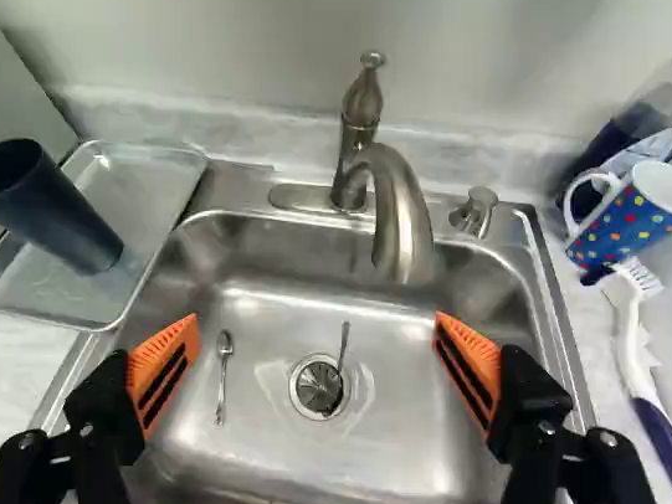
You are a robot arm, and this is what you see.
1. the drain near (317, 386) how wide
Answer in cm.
9.7 cm
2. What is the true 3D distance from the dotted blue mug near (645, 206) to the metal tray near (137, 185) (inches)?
27.8 in
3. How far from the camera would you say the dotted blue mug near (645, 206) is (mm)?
327 mm
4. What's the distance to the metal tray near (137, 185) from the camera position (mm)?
510 mm
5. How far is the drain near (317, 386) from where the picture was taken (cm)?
54.5 cm
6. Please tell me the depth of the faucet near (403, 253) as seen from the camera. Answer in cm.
22.9 cm
